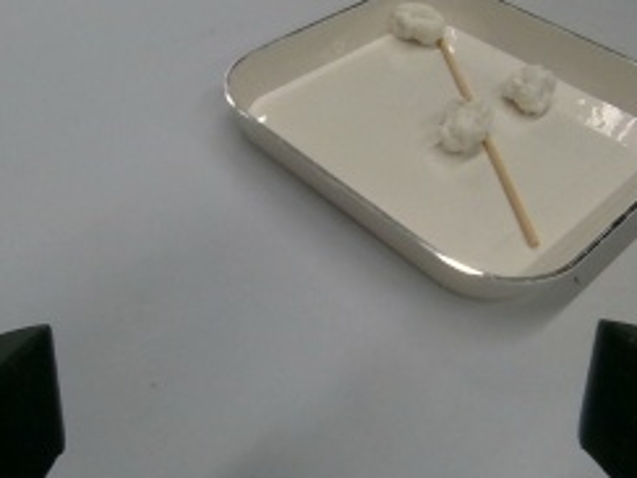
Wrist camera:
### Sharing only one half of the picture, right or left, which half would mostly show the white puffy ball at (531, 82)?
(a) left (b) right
(b) right

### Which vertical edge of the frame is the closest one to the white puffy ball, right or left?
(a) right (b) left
(a) right

